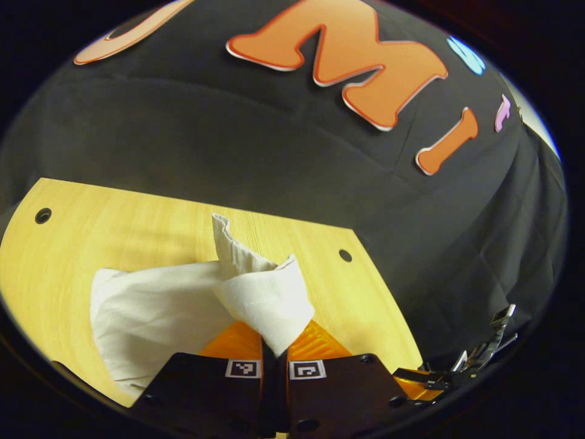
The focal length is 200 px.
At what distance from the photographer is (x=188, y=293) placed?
0.228m

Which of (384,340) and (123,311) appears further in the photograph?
(384,340)

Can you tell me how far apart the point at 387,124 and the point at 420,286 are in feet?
2.146

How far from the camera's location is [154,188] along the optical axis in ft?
1.264

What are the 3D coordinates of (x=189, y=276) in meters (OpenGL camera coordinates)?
(-0.152, -0.097, -0.250)

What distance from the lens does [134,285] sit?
0.675 ft

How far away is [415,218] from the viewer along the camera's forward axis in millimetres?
648

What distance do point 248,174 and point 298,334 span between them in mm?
384

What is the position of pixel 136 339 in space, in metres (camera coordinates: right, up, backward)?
(-0.193, -0.174, -0.138)

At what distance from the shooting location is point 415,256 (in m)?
0.640

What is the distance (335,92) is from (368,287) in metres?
0.587

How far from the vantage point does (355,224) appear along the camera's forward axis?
2.306 ft

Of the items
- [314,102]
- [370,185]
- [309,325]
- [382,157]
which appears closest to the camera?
[309,325]

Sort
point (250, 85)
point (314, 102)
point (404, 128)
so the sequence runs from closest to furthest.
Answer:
point (250, 85) → point (314, 102) → point (404, 128)

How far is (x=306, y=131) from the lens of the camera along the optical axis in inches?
13.40

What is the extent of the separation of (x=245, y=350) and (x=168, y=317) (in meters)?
0.191

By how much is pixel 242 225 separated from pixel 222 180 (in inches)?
6.14

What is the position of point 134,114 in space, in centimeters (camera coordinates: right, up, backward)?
(-27.4, 21.8, -21.0)

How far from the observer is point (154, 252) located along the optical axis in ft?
1.054

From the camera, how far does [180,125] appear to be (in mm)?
268

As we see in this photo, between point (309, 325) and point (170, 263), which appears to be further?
point (170, 263)

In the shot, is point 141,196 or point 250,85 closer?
point 250,85

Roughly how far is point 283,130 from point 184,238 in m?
0.336
